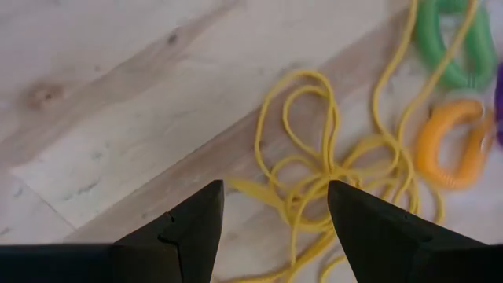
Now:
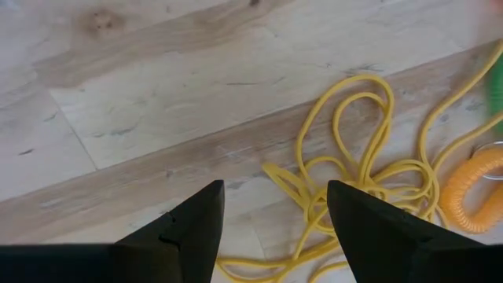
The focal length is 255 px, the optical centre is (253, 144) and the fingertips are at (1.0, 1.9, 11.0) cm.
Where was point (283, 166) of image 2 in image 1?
[250, 177]
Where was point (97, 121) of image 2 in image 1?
[63, 185]
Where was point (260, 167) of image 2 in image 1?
[229, 184]
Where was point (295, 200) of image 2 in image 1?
[273, 207]
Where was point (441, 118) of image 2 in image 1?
[387, 89]
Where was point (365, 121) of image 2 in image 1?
[313, 114]
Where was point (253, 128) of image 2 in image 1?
[209, 150]
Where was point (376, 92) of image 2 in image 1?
[313, 84]
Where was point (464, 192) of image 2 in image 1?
[436, 153]
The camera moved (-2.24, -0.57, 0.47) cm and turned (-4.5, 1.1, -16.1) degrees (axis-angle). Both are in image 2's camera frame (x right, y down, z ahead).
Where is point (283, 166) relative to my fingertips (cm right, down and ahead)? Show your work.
In image 1: (250, 177)
Lens distortion: small
With the camera's turn undone = (250, 177) rotated by (4.5, -1.1, 16.1) degrees = (239, 154)
Shift in x = 239 − 283 = -44 px
Pixels from centre = 239 − 253 = -14 px
Depth = (focal length × move right − pixels from centre × move ahead) ÷ shift = (255 × (-2.24) − (-14) × 0.47) ÷ (-44) = (-571.2 − (-6.58)) ÷ (-44) = -564.62 ÷ (-44) = 12.8 cm
Right of the camera = (x − centre x) × depth ÷ focal length = (283 − 253) × 12.8 ÷ 255 = 1.5 cm
Down from the camera = (y − centre y) × depth ÷ focal length = (166 − 144) × 12.8 ÷ 255 = 1.1 cm
From the fingertips = (right, down, depth) − fingertips = (1.5, 1.1, 12.8) − (1.0, 1.9, 11.0) = (0.5, -0.8, 1.8) cm
Is that point where the fingertips would close? no
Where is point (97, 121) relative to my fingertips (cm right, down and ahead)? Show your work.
In image 1: (63, 185)
Lens distortion: small
With the camera's turn undone = (63, 185) rotated by (4.5, -1.1, 16.1) degrees = (54, 110)
Shift in x = 54 − 97 = -43 px
Pixels from centre = 54 − 253 = -199 px
Depth = (focal length × move right − pixels from centre × move ahead) ÷ shift = (255 × (-2.24) − (-199) × 0.47) ÷ (-43) = (-571.2 − (-93.53)) ÷ (-43) = -477.67 ÷ (-43) = 11.1 cm
Right of the camera = (x − centre x) × depth ÷ focal length = (97 − 253) × 11.1 ÷ 255 = -6.8 cm
Down from the camera = (y − centre y) × depth ÷ focal length = (121 − 144) × 11.1 ÷ 255 = -1.0 cm
From the fingertips = (right, down, depth) − fingertips = (-6.8, -1.0, 11.1) − (1.0, 1.9, 11.0) = (-7.8, -2.9, 0.1) cm
Is that point where the fingertips would close? no
